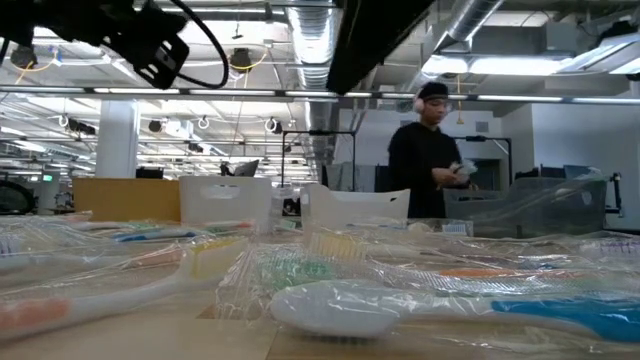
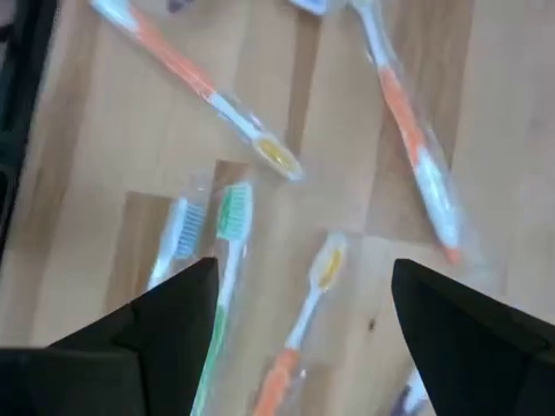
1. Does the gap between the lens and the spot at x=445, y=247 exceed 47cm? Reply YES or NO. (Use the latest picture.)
NO
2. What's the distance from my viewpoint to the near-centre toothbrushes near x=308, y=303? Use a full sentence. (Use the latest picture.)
From the lens, the near-centre toothbrushes near x=308, y=303 are about 20.4cm away.
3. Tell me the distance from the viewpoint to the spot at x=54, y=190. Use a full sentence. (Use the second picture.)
The distance between the camera and the spot at x=54, y=190 comes out to 19.2cm.
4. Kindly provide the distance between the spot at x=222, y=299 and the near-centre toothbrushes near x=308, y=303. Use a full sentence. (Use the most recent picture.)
Going straight from the spot at x=222, y=299 to the near-centre toothbrushes near x=308, y=303 covers 4.6cm.
